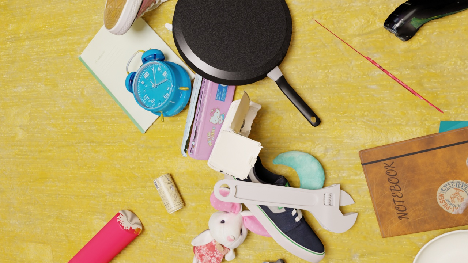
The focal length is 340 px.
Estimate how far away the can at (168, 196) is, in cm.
72.1
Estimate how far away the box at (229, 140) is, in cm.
58.3
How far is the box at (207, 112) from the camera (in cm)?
67.2
